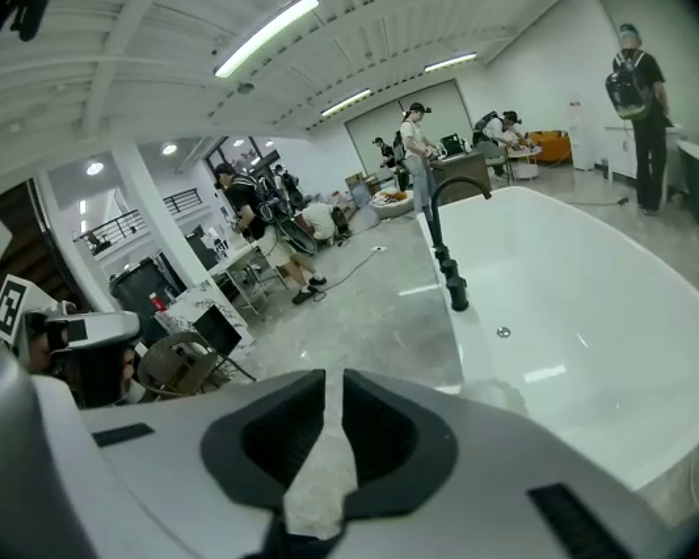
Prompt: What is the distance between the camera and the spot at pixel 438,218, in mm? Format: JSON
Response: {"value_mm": 675}

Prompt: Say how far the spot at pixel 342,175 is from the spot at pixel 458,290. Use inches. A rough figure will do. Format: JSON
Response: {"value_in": 238}

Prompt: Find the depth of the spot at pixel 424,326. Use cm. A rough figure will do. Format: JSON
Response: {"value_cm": 122}

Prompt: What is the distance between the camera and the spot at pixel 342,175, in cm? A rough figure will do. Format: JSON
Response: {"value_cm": 558}

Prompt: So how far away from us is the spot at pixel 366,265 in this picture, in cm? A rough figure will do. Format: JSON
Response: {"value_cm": 229}

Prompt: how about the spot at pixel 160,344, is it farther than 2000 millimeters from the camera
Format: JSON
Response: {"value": false}

